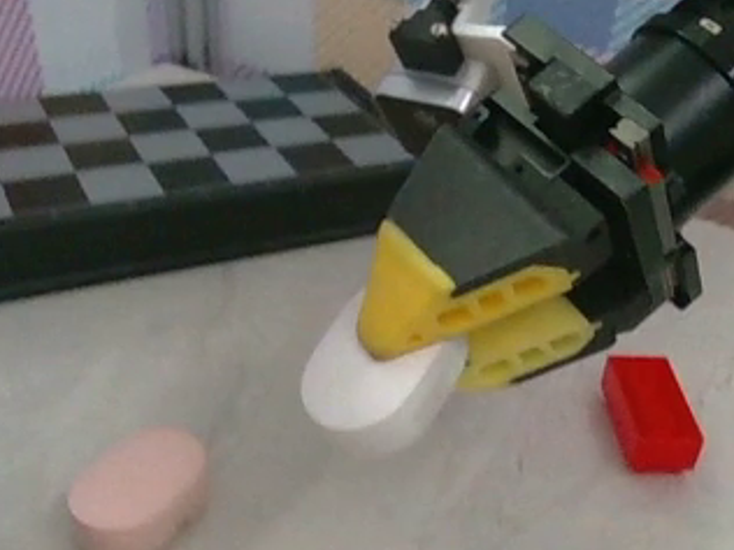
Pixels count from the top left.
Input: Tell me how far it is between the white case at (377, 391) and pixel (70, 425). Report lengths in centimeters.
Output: about 20.4 cm
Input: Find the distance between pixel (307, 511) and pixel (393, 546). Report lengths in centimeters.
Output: about 4.0 cm
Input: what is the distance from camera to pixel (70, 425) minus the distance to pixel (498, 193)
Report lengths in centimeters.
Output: about 15.7 cm
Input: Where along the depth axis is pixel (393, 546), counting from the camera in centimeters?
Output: about 36.5 cm
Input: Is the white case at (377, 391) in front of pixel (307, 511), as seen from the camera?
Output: yes
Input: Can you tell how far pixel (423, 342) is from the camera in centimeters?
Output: about 27.2 cm
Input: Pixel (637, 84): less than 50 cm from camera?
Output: yes
